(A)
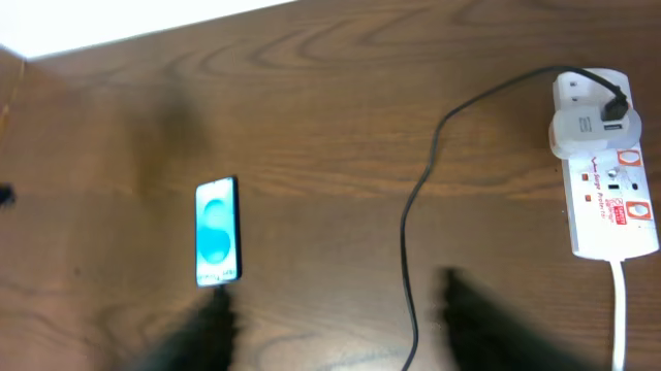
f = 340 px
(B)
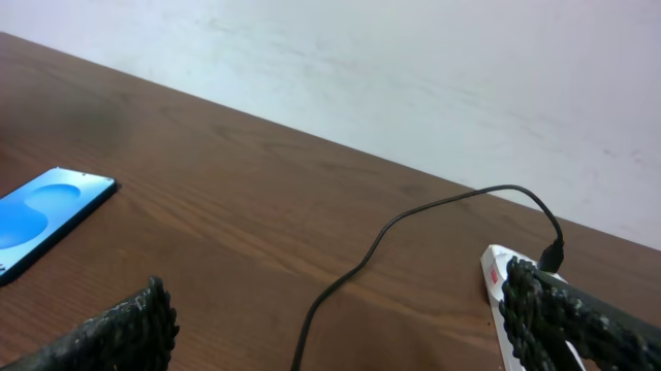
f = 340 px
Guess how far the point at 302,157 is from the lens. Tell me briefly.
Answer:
Roughly 549 millimetres from the viewpoint.
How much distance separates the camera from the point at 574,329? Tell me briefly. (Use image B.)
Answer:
Its depth is about 67 millimetres.
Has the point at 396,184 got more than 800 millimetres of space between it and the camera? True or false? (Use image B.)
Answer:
False
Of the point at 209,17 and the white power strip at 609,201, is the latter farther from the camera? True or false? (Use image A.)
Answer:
False
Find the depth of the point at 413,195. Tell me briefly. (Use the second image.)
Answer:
It's about 529 millimetres away.
